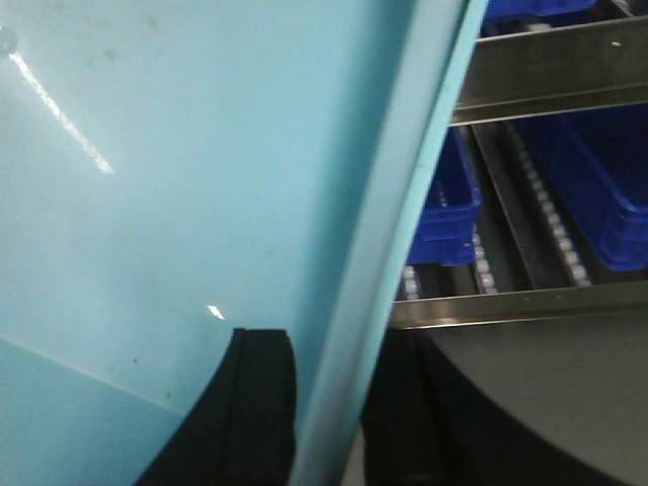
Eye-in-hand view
Judge whether the spot at (128, 82) lies more than 40 centimeters away from the camera. Answer in JSON. -> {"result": false}
i need the depth for the spot at (123, 185)
Measure in centimeters. Answer in JSON. -> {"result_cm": 17.0}
Tell me how far into the scene the spot at (188, 71) sits, measured from the camera. Measure in centimeters. Answer in JSON. -> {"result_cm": 16.1}
Less than 23 centimeters from the camera: is that where the spot at (296, 104) is? Answer in JSON. -> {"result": true}
Checking: how far is the spot at (349, 323) from my camera right now in centimeters? Answer in JSON. -> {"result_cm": 10.6}
Tell me the distance between the spot at (188, 71) and the spot at (557, 235). Measure in centimeters. Answer in JSON. -> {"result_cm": 94.2}
distance from the spot at (349, 323) to the spot at (501, 375) in centimeters? Answer in JSON. -> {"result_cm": 97.2}
